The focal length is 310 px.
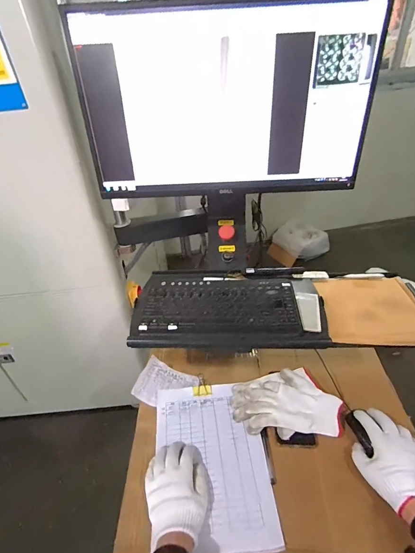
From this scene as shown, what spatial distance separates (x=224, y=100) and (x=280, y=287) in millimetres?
387

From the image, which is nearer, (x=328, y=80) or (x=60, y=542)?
(x=328, y=80)

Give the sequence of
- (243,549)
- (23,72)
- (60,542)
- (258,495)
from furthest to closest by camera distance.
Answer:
(60,542) > (23,72) > (258,495) > (243,549)

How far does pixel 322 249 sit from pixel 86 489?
181.4cm

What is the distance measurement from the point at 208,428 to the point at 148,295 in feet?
1.001

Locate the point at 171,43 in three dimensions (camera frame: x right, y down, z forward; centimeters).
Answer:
(-6.4, -41.0, 55.2)

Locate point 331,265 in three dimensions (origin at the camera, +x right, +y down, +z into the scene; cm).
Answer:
(83.4, -7.3, 208.6)

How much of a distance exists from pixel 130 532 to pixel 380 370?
59.9 cm

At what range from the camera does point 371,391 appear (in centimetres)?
66.8

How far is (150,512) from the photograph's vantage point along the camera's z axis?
20.04 inches

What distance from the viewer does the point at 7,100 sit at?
61.5cm

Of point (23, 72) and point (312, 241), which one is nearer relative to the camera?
point (23, 72)

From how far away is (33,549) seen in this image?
1091mm

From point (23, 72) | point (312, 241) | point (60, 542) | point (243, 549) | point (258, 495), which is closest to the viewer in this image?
point (243, 549)

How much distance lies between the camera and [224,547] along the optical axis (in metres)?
0.481

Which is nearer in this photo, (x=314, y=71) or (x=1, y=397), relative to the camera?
(x=314, y=71)

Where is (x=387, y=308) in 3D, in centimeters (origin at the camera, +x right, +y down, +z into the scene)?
(35.9, 6.4, 62.2)

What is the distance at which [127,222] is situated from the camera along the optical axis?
845 millimetres

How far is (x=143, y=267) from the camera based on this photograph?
153.6 centimetres

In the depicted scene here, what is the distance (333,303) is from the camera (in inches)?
25.06

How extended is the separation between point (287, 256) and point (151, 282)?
1431 millimetres

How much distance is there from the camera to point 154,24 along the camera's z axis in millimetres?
532

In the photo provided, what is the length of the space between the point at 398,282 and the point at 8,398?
4.435 ft
